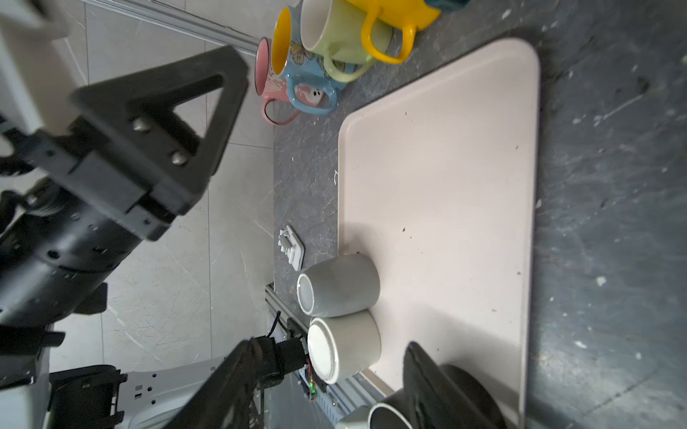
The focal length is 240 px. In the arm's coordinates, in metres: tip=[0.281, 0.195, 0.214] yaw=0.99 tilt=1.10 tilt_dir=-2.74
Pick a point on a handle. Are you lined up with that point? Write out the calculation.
Handle: at (368, 25)
Going straight down, the gripper lands at: (527, 286)
Error right in the image: about -0.093 m
Error up in the image: about 0.234 m
Image right, in the arm's axes = (cos(yaw), sin(yaw)) = (cos(0.99), sin(0.99)) = (0.549, 0.836)
Image up, in the arm's axes = (-sin(yaw), cos(yaw)) = (-0.836, 0.549)
Move = error right * image right + error up * image up = -0.093 * (0.549, 0.836) + 0.234 * (-0.836, 0.549) = (-0.247, 0.051) m
New position = tip + move = (0.281, 0.195) + (-0.247, 0.051) = (0.034, 0.246) m
Distance to move = sqrt((-0.247)^2 + 0.051^2) = 0.252 m
Lined up (within 0.02 m)? 0.252 >= 0.02, so no
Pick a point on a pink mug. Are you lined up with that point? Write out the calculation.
Pink mug: at (270, 85)
Going straight down, the gripper lands at: (527, 286)
Error right in the image: about -0.312 m
Error up in the image: about 0.274 m
Image right, in the arm's axes = (cos(yaw), sin(yaw)) = (cos(0.99), sin(0.99)) = (0.549, 0.836)
Image up, in the arm's axes = (-sin(yaw), cos(yaw)) = (-0.836, 0.549)
Move = error right * image right + error up * image up = -0.312 * (0.549, 0.836) + 0.274 * (-0.836, 0.549) = (-0.400, -0.110) m
New position = tip + move = (0.281, 0.195) + (-0.400, -0.110) = (-0.119, 0.085) m
Distance to move = sqrt((-0.400)^2 + (-0.110)^2) = 0.415 m
Lined up (within 0.02 m)? 0.415 >= 0.02, so no
